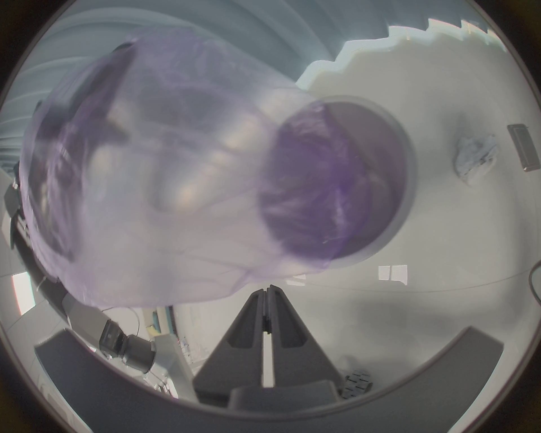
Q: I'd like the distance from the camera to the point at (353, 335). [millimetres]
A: 287 mm.
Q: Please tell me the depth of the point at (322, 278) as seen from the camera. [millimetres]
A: 380 mm.
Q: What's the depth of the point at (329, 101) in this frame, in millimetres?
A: That's 152 mm.
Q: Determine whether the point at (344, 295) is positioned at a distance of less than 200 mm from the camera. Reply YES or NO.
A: NO
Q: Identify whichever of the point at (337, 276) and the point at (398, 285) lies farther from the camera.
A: It's the point at (337, 276).
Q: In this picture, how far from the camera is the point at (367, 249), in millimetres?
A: About 121 mm from the camera.
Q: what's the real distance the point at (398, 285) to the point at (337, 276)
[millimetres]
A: Around 151 mm.
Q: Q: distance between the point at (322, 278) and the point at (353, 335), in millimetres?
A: Around 186 mm.
